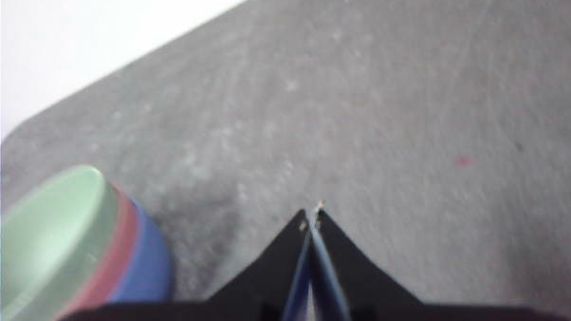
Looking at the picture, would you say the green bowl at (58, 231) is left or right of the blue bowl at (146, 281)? Left
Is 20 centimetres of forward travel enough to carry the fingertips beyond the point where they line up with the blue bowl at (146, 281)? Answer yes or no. Yes
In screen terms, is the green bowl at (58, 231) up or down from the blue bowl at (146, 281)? Up
